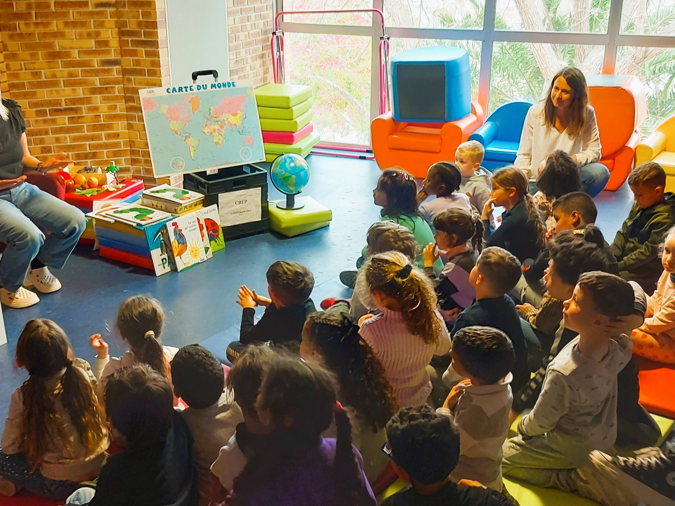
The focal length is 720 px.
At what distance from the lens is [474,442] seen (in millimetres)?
2134

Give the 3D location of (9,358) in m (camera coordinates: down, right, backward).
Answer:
(0.52, -1.63, -3.55)

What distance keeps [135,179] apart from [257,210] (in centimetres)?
108

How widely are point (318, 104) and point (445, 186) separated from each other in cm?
398

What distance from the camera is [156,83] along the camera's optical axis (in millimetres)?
5602

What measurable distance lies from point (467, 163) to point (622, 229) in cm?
111

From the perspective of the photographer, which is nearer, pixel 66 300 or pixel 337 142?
pixel 66 300

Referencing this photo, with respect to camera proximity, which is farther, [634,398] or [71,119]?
[71,119]

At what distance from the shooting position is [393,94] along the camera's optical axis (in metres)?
6.42

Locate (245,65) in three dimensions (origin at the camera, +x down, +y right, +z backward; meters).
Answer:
(-1.77, -0.87, -6.82)

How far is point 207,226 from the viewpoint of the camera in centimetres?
481

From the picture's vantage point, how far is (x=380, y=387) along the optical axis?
2359 mm

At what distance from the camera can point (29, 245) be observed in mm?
3902

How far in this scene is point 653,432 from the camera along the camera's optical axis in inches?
99.3

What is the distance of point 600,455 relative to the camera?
2367 mm

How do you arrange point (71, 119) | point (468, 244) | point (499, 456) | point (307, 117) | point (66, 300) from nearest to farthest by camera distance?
1. point (499, 456)
2. point (468, 244)
3. point (66, 300)
4. point (71, 119)
5. point (307, 117)

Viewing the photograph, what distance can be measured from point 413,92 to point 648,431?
4330 millimetres

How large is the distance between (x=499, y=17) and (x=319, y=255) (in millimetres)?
3348

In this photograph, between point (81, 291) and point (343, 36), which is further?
point (343, 36)

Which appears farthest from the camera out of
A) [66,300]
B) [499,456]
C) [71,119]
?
[71,119]

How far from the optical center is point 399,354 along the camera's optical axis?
2458mm

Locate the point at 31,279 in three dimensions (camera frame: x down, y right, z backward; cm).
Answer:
(16, -184, -429)

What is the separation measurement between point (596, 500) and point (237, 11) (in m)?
5.44
